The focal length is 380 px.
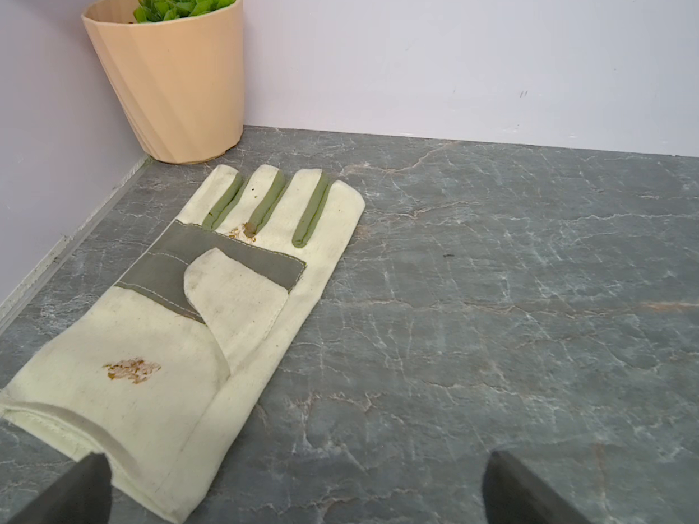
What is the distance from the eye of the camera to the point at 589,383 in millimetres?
232

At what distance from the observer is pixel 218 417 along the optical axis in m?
0.184

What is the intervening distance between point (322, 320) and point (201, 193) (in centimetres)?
16.0

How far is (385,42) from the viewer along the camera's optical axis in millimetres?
399

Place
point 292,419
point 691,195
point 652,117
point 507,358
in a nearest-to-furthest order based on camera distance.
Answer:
point 292,419 → point 507,358 → point 691,195 → point 652,117

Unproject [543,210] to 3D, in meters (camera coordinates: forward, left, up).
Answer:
(0.343, -0.155, 0.040)

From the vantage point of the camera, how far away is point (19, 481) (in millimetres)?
159

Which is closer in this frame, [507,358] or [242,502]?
[242,502]

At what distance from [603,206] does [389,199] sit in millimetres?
172

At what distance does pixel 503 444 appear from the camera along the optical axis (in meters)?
0.202

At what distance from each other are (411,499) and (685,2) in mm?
441

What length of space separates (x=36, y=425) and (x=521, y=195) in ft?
1.260

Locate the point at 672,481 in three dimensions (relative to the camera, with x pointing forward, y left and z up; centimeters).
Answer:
(20.0, -14.4, -9.4)

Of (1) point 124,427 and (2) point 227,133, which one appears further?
(2) point 227,133

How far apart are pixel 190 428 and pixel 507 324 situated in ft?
0.640

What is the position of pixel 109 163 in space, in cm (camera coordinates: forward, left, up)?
(35.1, 24.6, 9.4)

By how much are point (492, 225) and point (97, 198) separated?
1.187 ft

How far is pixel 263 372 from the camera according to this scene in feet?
0.673

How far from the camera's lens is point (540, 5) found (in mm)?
378

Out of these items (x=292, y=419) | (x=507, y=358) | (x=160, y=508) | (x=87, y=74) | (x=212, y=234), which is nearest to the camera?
(x=160, y=508)

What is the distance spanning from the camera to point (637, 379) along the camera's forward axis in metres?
0.236

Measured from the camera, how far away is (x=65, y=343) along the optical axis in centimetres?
20.1
